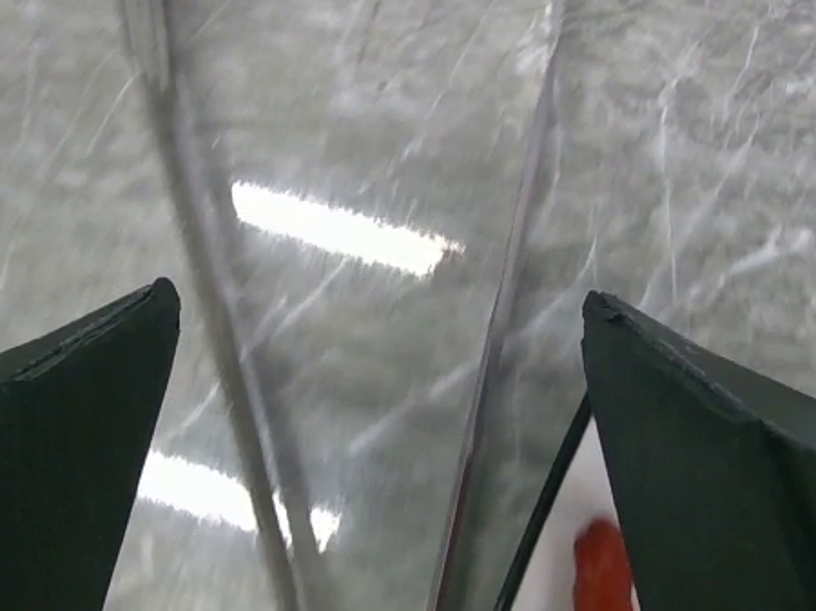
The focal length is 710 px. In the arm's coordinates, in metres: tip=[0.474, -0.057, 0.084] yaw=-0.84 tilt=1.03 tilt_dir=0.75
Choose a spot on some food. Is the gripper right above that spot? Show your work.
Food: pixel (602, 588)
Where the gripper would land: (395, 311)
Offset right in the picture ≈ 0.056 m
Offset up in the picture ≈ -0.072 m
Picture right, in the arm's axes = (cos(yaw), sin(yaw)) = (cos(-0.84), sin(-0.84)) = (0.667, -0.745)
Picture up, in the arm's axes = (-sin(yaw), cos(yaw)) = (0.745, 0.667)
Move = offset right × picture right + offset up × picture up = 0.056 × (0.667, -0.745) + (-0.072) × (0.745, 0.667) = (-0.016, -0.090) m
Target = tip + move = (0.474, -0.057) + (-0.016, -0.090) = (0.458, -0.147) m
Length of the move = √((-0.016)² + (-0.090)²) = 0.091 m
Lined up (within 0.02 m)? 0.091 ≥ 0.02, so no
